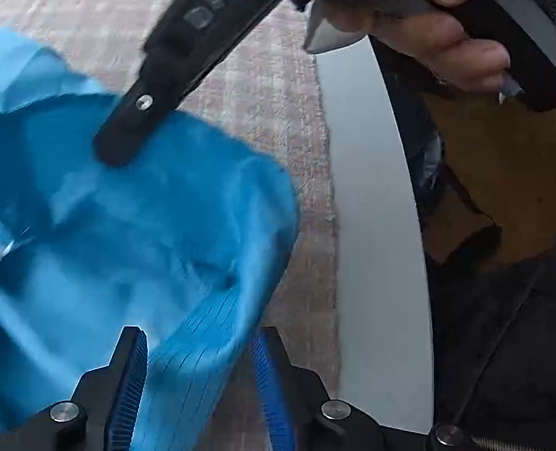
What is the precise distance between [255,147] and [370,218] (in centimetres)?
9.3

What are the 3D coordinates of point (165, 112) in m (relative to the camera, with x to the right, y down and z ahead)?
(-0.040, -0.042, 0.132)

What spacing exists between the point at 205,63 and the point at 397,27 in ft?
0.255

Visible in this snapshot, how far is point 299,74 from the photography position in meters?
0.310

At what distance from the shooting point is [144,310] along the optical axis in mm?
164

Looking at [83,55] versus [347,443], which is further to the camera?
[83,55]

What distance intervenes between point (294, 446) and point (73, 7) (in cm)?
40.0

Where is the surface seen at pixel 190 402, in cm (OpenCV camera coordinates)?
(-3.0, 6.5, 12.7)

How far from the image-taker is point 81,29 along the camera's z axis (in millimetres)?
283

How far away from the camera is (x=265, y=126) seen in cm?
27.4

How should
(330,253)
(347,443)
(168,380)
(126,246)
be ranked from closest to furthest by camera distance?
(347,443) → (168,380) → (126,246) → (330,253)

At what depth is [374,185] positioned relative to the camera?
0.274 m

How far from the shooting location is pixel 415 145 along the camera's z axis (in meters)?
0.803

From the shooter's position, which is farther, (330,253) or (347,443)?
(330,253)

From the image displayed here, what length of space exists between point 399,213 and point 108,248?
0.195 metres

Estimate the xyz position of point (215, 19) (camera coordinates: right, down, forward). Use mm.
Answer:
(-16, -63, 105)

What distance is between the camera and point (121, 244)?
0.171m

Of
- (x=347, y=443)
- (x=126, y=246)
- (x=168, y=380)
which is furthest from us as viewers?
(x=126, y=246)

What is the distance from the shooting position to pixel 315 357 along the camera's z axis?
20.9cm

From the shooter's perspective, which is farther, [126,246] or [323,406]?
[126,246]

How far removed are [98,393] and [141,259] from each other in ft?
0.333

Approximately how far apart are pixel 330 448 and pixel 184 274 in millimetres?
122

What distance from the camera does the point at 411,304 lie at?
0.781 ft
